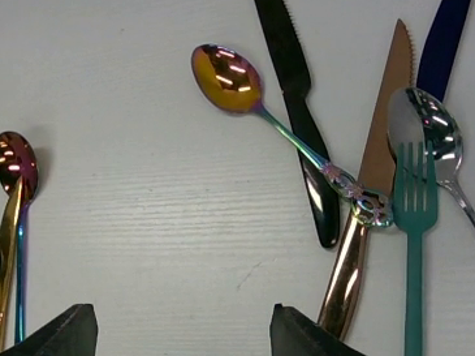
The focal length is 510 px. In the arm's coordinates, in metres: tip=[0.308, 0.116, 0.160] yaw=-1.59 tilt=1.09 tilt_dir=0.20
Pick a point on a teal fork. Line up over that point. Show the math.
Teal fork: pixel (414, 191)
Going straight down, the gripper lands at: (291, 330)
Error right in the picture ≈ 0.071 m
Error up in the picture ≈ 0.073 m
Picture right, in the arm's axes = (cos(yaw), sin(yaw)) = (cos(-1.59), sin(-1.59)) = (-0.019, -1.000)
Picture up, in the arm's axes = (-sin(yaw), cos(yaw)) = (1.000, -0.019)
Move = error right × picture right + error up × picture up = 0.071 × (-0.019, -1.000) + 0.073 × (1.000, -0.019) = (0.072, -0.072) m
Goal = tip + move = (0.308, 0.116) + (0.072, -0.072) = (0.380, 0.044) m
Distance to move = √(0.072² + (-0.072)²) = 0.102 m
Lined up already (within 0.02 m)? 0.102 ≥ 0.02, so no
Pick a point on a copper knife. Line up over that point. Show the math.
Copper knife: pixel (376, 171)
Going straight down, the gripper lands at: (291, 330)
Error right in the picture ≈ 0.052 m
Error up in the picture ≈ 0.088 m
Picture right, in the arm's axes = (cos(yaw), sin(yaw)) = (cos(-1.59), sin(-1.59)) = (-0.019, -1.000)
Picture up, in the arm's axes = (-sin(yaw), cos(yaw)) = (1.000, -0.019)
Move = error right × picture right + error up × picture up = 0.052 × (-0.019, -1.000) + 0.088 × (1.000, -0.019) = (0.087, -0.054) m
Goal = tip + move = (0.308, 0.116) + (0.087, -0.054) = (0.395, 0.062) m
Distance to move = √(0.087² + (-0.054)²) = 0.102 m
Lined up already (within 0.02 m)? 0.102 ≥ 0.02, so no
